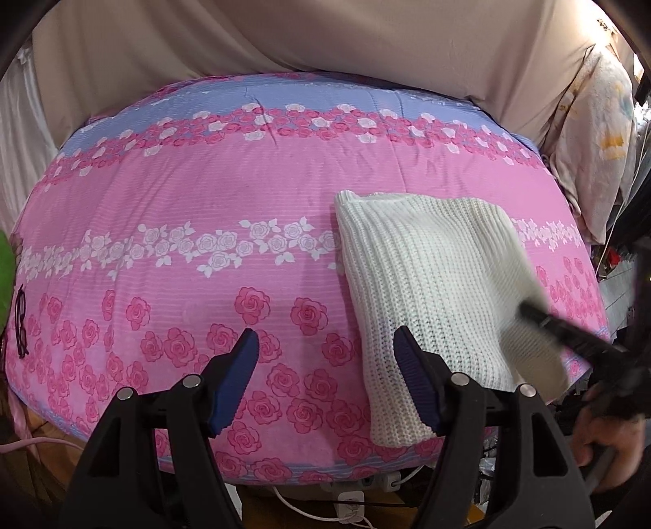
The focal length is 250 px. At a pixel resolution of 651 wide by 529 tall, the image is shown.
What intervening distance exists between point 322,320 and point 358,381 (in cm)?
6.9

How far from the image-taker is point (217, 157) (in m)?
0.331

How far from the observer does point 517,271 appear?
0.209m

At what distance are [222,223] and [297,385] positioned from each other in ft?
0.657

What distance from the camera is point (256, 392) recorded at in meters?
0.202

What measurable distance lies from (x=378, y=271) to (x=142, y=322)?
0.247m

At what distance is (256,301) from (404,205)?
0.188 metres

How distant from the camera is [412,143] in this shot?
0.402 metres

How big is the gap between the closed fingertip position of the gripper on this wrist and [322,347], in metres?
0.109

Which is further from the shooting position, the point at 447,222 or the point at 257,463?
the point at 447,222

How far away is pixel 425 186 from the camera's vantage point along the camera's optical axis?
1.143ft

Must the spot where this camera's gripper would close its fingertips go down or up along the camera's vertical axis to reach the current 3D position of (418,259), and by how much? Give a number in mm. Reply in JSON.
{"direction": "up", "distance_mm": 40}

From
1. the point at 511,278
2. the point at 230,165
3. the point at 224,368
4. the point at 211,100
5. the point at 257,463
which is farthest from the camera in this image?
the point at 211,100

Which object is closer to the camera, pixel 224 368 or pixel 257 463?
pixel 224 368

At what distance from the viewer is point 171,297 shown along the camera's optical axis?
0.230 meters

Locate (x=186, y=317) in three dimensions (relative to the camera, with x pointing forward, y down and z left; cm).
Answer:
(22.4, 5.3, 14.1)

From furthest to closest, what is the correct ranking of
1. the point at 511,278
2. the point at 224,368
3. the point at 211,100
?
the point at 211,100, the point at 511,278, the point at 224,368

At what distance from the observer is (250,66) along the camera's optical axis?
0.484 m

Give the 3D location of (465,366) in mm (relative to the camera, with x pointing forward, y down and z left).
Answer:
(167, 81, -113)

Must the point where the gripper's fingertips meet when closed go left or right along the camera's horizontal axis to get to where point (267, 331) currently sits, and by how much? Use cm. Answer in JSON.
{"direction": "left", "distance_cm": 5.5}

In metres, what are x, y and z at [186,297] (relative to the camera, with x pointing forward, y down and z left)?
(0.233, 0.033, 0.146)

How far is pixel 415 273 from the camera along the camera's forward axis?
0.200 metres

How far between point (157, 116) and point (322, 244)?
48.8cm

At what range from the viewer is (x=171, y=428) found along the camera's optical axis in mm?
52

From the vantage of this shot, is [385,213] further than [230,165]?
No

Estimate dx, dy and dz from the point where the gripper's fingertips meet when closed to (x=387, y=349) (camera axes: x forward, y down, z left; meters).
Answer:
(0.054, 0.031, -0.049)

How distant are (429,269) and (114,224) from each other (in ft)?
1.295
